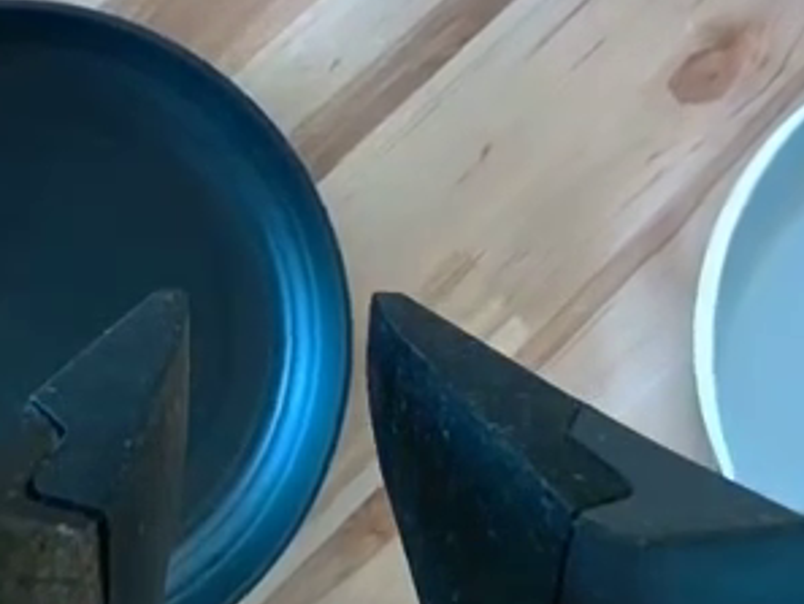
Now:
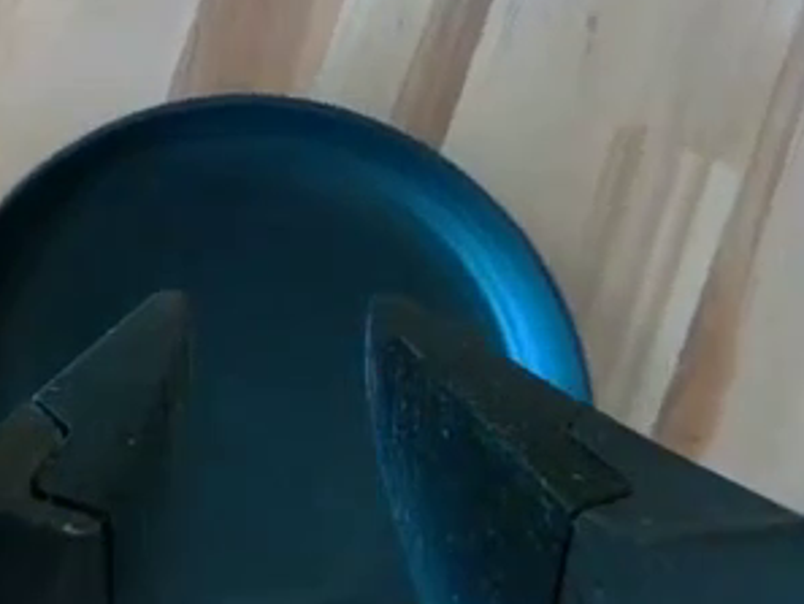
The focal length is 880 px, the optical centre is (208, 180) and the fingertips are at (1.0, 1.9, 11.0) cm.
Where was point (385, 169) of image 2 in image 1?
[262, 180]
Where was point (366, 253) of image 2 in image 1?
[202, 250]
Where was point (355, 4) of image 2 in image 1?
[309, 23]
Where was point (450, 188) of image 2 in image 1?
[309, 225]
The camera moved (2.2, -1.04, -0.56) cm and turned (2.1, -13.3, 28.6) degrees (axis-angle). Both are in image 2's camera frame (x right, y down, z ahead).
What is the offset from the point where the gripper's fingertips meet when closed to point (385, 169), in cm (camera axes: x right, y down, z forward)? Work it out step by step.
Match in image 1: (262, 180)
Lens distortion: small
With the camera's turn undone = (262, 180) rotated by (-2.1, 13.3, -28.6) degrees = (466, 133)
Disparity in x = 466 - 385 = 81 px
Pixels from centre = 466 - 208 = 258 px
Depth = (focal length * move right - pixels from centre * move ahead) / disparity = (880 * 2.2 - 258 * (-0.56)) / 81 = (1936 - (-144.48)) / 81 = 2080.48 / 81 = 25.7 cm
Right of the camera = (x - centre x) * depth / focal length = (385 - 208) * 25.7 / 880 = 5.2 cm
Down from the camera = (y - centre y) * depth / focal length = (169 - 180) * 25.7 / 880 = -0.3 cm
From the fingertips = (right, down, depth) - fingertips = (5.2, -0.3, 25.7) - (1.0, 1.9, 11.0) = (4.2, -2.2, 14.7) cm
Would the fingertips close on that exact spot? no
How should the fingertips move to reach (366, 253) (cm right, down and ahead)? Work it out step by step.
Match in image 1: (202, 250)
Lens distortion: small
With the camera's turn undone = (202, 250) rotated by (-2.1, 13.3, -28.6) degrees = (445, 227)
Disparity in x = 445 - 366 = 79 px
Pixels from centre = 445 - 208 = 237 px
Depth = (focal length * move right - pixels from centre * move ahead) / disparity = (880 * 2.2 - 237 * (-0.56)) / 79 = (1936 - (-132.72)) / 79 = 2068.72 / 79 = 26.2 cm
Right of the camera = (x - centre x) * depth / focal length = (366 - 208) * 26.2 / 880 = 4.7 cm
Down from the camera = (y - centre y) * depth / focal length = (253 - 180) * 26.2 / 880 = 2.2 cm
From the fingertips = (right, down, depth) - fingertips = (4.7, 2.2, 26.2) - (1.0, 1.9, 11.0) = (3.7, 0.3, 15.2) cm
Would the fingertips close on that exact spot? no
